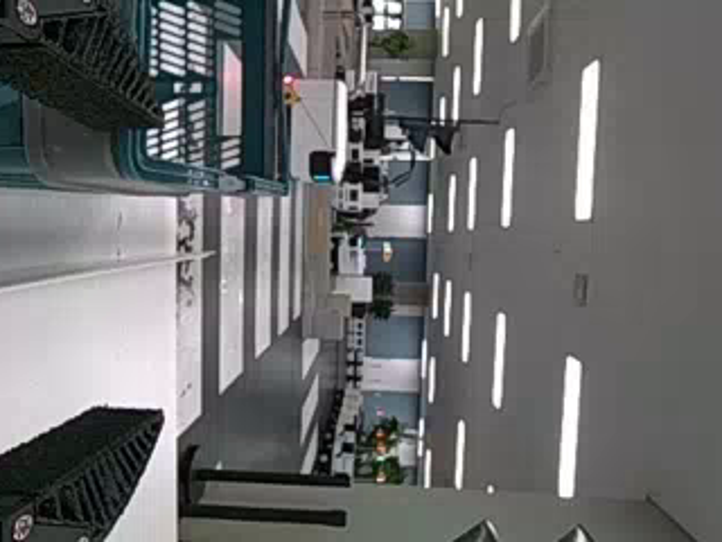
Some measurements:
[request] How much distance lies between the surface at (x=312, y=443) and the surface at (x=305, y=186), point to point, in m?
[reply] 4.28
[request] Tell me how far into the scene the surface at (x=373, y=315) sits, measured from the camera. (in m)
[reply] 12.14
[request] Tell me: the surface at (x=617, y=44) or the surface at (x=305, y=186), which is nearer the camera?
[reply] surface at (x=617, y=44)
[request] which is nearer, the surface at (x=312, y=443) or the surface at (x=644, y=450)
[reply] surface at (x=644, y=450)
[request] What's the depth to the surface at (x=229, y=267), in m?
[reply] 3.26
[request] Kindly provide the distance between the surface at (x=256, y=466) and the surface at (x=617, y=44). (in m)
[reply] 4.44
